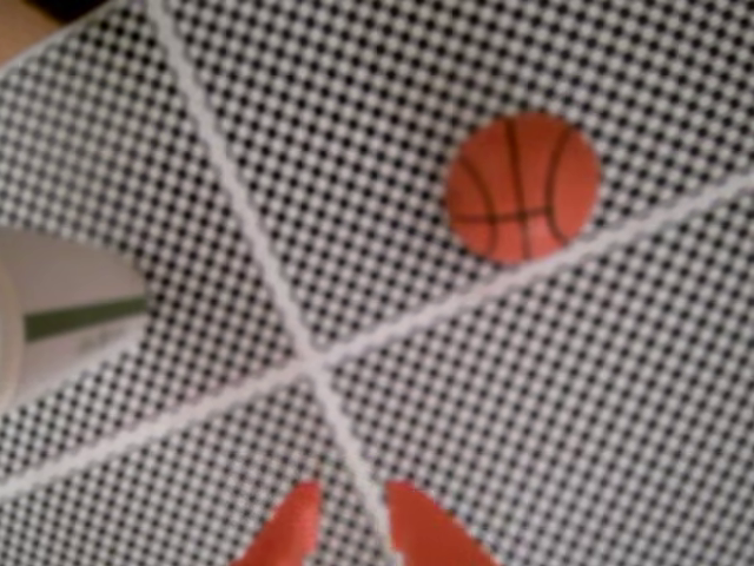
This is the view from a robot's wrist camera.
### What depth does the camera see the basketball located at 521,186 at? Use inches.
5.9

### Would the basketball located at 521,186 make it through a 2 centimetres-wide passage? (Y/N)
N

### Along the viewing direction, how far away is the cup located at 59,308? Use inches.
6.0

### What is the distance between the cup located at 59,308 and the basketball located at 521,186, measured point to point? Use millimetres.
177

